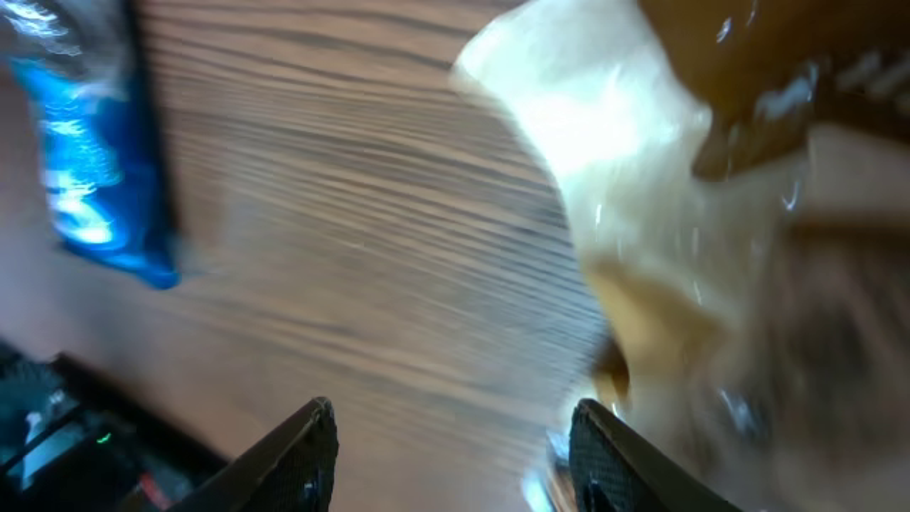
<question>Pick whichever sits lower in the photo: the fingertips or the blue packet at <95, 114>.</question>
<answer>the fingertips</answer>
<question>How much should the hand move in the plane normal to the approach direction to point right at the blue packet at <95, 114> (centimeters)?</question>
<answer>14.6 centimeters to the left / 4.5 centimeters up</answer>
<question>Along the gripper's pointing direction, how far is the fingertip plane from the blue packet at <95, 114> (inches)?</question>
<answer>4.8 inches</answer>
